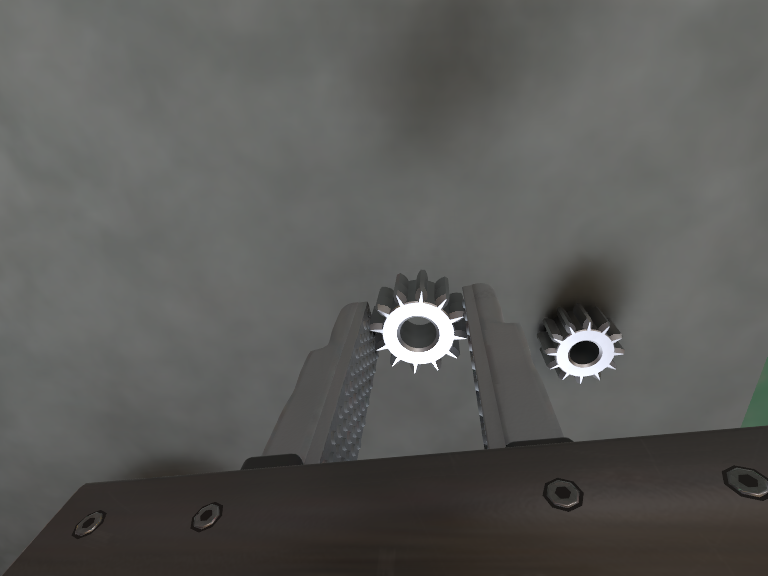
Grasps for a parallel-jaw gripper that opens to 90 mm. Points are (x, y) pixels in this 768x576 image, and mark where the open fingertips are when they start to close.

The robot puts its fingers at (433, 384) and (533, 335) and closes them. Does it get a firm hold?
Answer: No

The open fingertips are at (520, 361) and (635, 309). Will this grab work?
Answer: Yes

